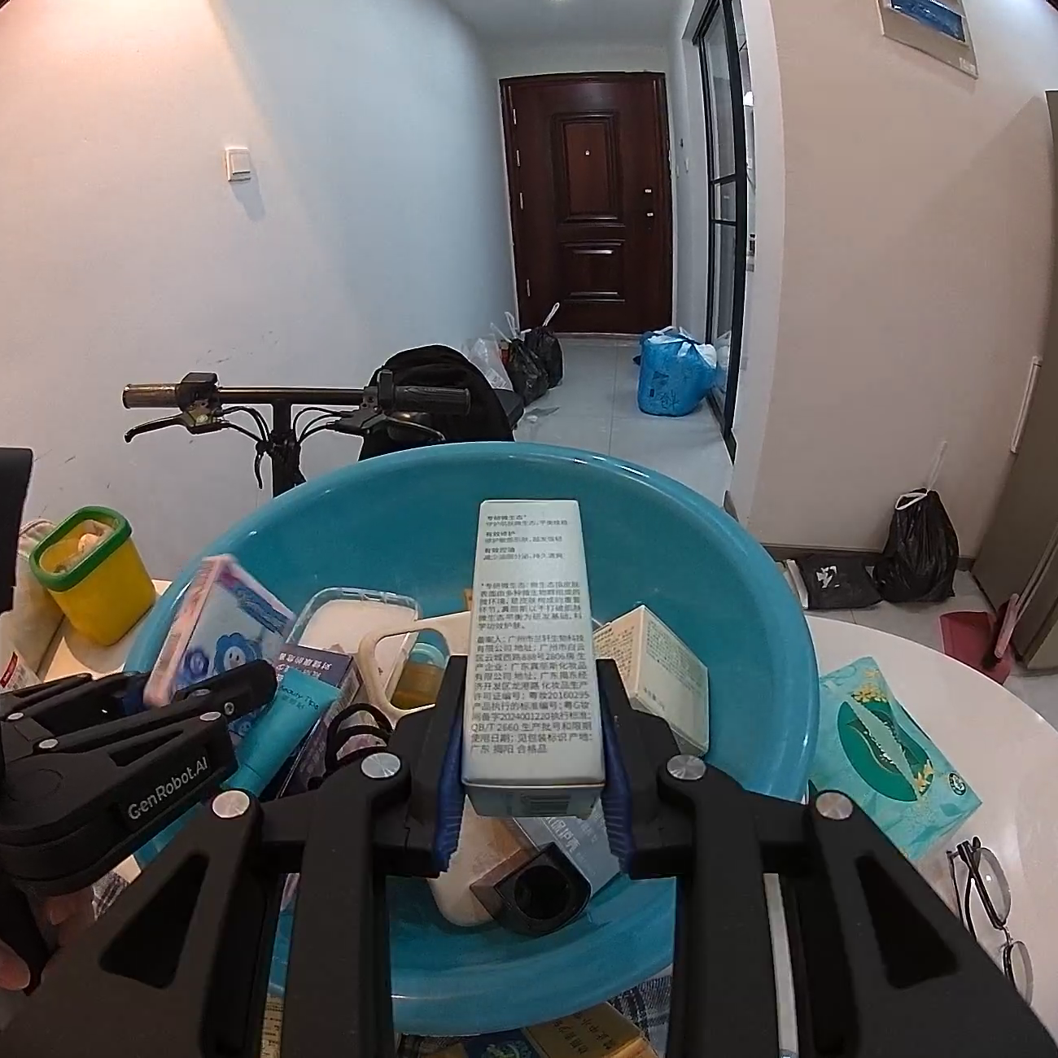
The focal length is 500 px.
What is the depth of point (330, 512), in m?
0.33
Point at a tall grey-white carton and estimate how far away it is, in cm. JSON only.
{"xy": [535, 651], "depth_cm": 10.6}
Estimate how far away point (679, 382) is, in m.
2.29
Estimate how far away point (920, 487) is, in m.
1.20
